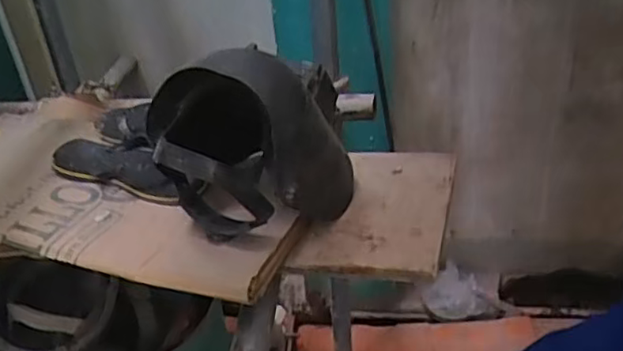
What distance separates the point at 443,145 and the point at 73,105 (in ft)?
2.85

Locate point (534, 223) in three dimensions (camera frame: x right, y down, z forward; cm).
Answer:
(61.6, 13.2, 173.4)

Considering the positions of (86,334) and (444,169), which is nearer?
(444,169)

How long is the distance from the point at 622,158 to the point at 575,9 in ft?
1.61

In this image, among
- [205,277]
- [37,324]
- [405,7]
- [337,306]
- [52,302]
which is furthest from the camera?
[337,306]

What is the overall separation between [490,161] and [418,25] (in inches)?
16.30

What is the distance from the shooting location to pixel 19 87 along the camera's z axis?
1.54m

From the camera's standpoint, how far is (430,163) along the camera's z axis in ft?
3.16

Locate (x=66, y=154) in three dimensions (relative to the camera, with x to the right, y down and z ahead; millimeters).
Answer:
(-380, -32, 975)

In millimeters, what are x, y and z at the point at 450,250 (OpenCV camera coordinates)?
(395, 213, 1790)

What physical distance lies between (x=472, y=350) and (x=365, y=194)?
93.1 centimetres

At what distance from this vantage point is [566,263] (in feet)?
5.99

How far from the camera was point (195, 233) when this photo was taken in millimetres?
829

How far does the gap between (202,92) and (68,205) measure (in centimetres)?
30.4

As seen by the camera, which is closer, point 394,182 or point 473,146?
point 394,182

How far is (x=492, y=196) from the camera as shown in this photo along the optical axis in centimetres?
167.9

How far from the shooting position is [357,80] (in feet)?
4.54

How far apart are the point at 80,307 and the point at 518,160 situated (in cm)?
109.8

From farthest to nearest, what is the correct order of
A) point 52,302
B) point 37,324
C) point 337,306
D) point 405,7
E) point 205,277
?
point 337,306, point 405,7, point 52,302, point 37,324, point 205,277

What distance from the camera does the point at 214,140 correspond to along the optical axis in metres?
0.81

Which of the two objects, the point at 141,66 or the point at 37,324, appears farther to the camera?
the point at 141,66

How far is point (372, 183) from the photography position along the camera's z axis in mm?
930

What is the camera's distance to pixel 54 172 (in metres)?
0.96
